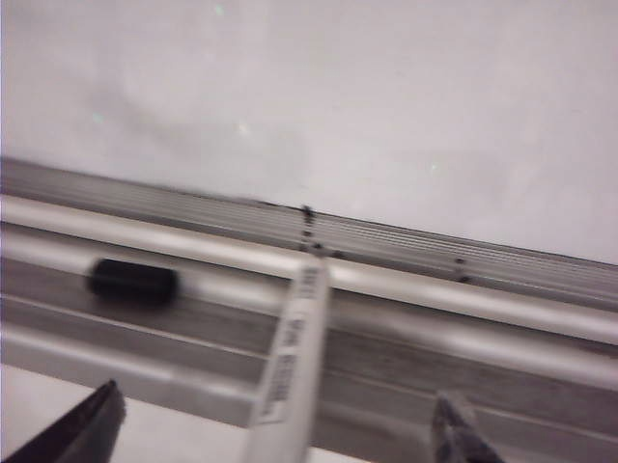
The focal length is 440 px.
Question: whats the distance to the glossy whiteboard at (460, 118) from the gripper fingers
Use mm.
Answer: about 113 mm

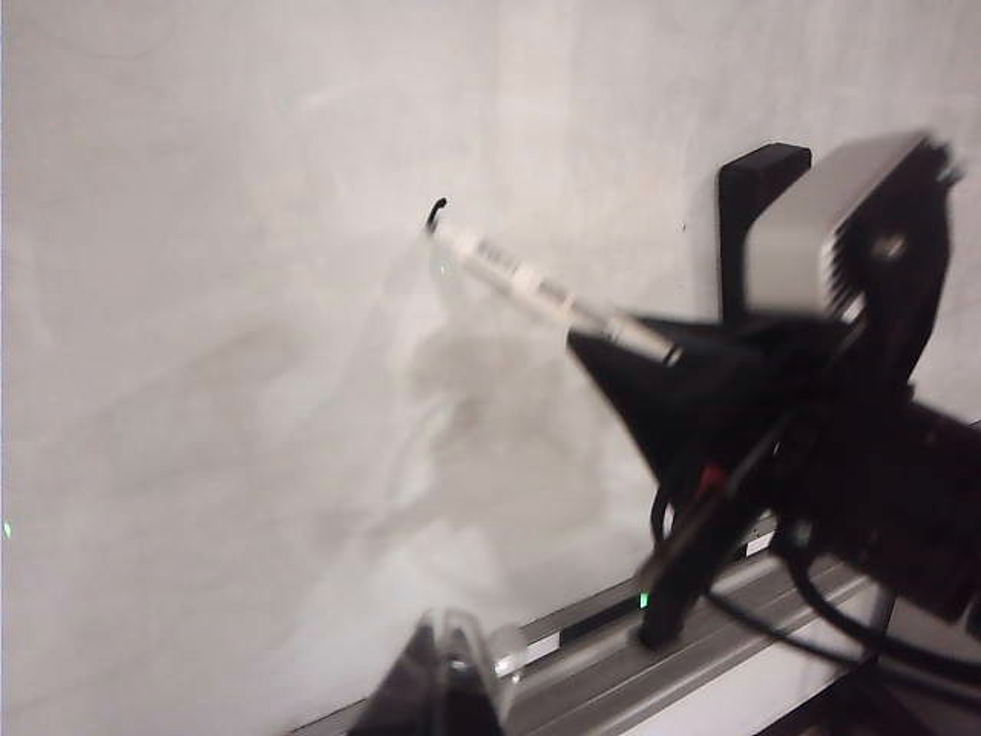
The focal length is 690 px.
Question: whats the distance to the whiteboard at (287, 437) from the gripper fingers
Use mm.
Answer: about 241 mm

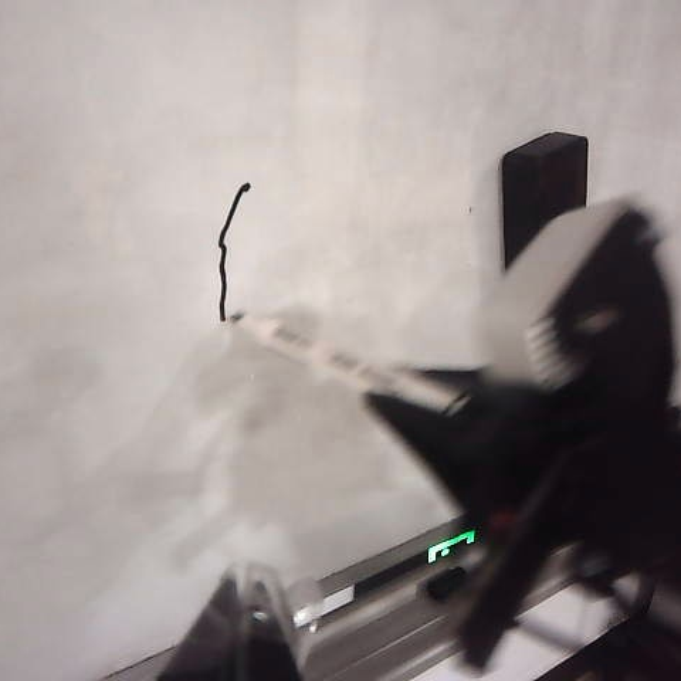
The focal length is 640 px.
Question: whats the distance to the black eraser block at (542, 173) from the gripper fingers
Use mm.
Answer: about 363 mm

